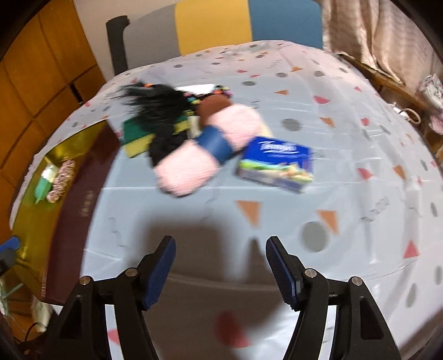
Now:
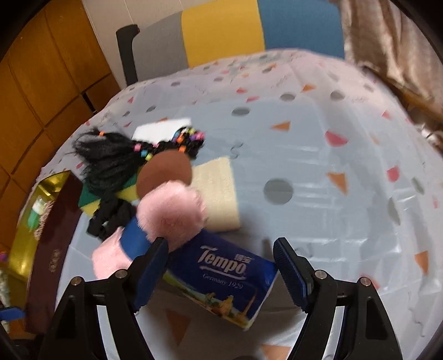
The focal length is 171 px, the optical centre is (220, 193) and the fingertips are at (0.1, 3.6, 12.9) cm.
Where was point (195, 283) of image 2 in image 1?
[266, 159]
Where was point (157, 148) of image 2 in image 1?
[200, 96]
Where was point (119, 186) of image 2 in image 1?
[170, 122]
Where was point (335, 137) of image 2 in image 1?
[321, 99]
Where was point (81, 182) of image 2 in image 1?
[115, 132]
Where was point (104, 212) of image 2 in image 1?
[166, 136]
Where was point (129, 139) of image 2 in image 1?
[176, 89]
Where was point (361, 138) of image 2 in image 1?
[339, 100]
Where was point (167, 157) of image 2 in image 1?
[216, 98]
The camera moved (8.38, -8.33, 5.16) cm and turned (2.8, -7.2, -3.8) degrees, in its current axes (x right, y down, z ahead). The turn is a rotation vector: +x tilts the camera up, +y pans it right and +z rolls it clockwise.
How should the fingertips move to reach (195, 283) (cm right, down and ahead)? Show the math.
In image 1: (266, 159)
Lens distortion: too large to triangulate
Depth by eye ≈ 10.6 cm
Right of the camera ≈ -1.7 cm
Down from the camera ≈ 6.2 cm
From the fingertips = (right, down, depth) − fingertips = (-1.7, 6.2, 10.6) − (0.1, 3.6, 12.9) = (-1.8, 2.6, -2.3) cm
Would the fingertips close on that exact spot? no
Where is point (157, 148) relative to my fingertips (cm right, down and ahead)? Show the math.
In image 1: (200, 96)
Lens distortion: large, but it has little effect on this depth
Without the rotation = (200, 96) rotated by (-2.8, 7.2, 3.8) degrees = (228, 107)
Disparity in x = 228 − 157 = 71 px
Pixels from centre = 228 − 220 = 8 px
Depth = (focal length × move right − pixels from centre × move ahead) ÷ disparity = (171 × 8.38 − 8 × 5.16) ÷ 71 = (1432.98 − 41.28) ÷ 71 = 1391.7 ÷ 71 = 19.6 cm
Right of the camera ≈ -7.8 cm
Down from the camera ≈ -5.6 cm
From the fingertips = (right, down, depth) − fingertips = (-7.8, -5.6, 19.6) − (0.1, 3.6, 12.9) = (-7.9, -9.2, 6.7) cm
Would the fingertips close on that exact spot? no
